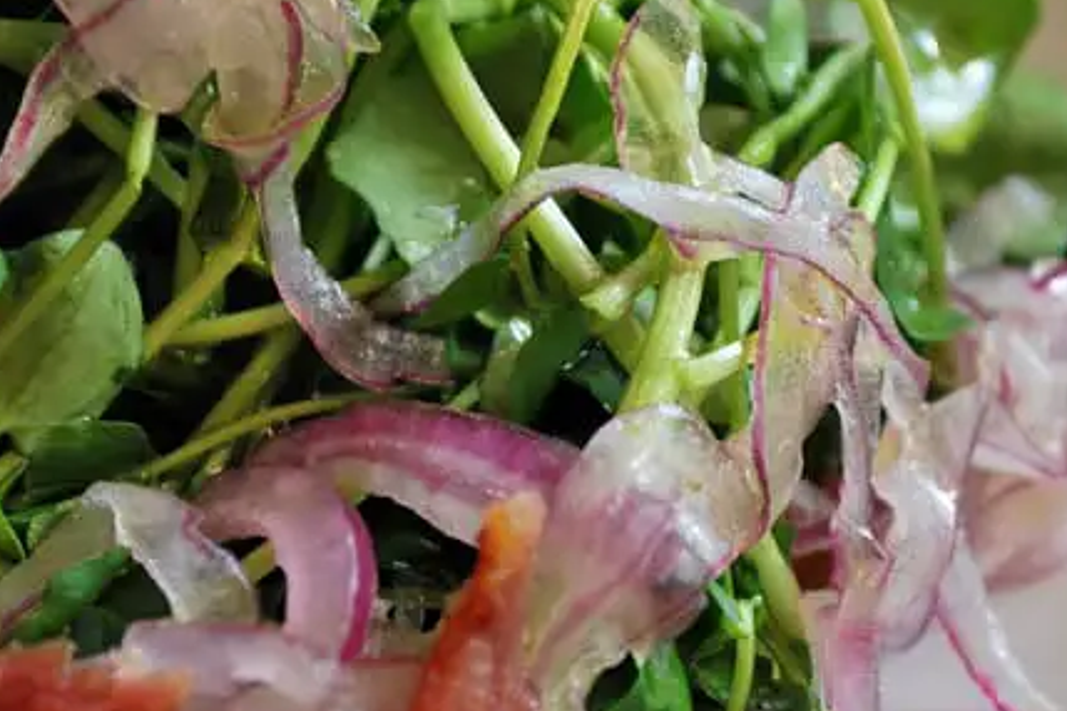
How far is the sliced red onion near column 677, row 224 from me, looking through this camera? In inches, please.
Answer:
I'd estimate 12.5 in.
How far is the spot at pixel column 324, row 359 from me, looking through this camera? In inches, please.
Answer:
I'd estimate 12.6 in.
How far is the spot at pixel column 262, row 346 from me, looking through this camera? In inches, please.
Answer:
I'd estimate 12.8 in.
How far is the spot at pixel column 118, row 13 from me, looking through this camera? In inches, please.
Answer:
I'd estimate 12.1 in.
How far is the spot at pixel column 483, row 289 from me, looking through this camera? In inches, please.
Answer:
I'd estimate 12.7 in.
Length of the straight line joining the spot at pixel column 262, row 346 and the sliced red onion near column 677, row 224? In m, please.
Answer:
Roughly 0.039 m.
